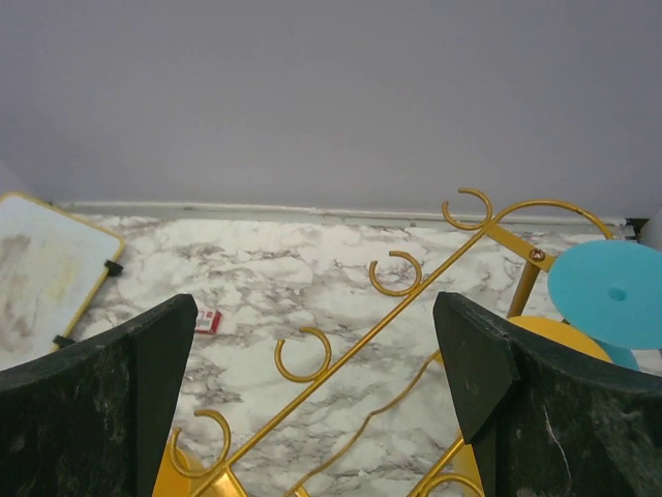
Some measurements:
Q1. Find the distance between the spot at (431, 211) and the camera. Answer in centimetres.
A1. Maybe 72.5 centimetres.

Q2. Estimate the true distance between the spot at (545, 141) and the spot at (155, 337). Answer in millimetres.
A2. Roughly 611 millimetres.

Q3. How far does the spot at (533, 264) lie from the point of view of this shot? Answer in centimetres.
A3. Roughly 26.3 centimetres.

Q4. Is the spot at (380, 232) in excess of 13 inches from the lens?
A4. yes

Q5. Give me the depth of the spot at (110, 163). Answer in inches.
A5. The depth is 30.2 inches.

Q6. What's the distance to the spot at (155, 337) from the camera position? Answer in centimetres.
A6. Depth: 11.3 centimetres.

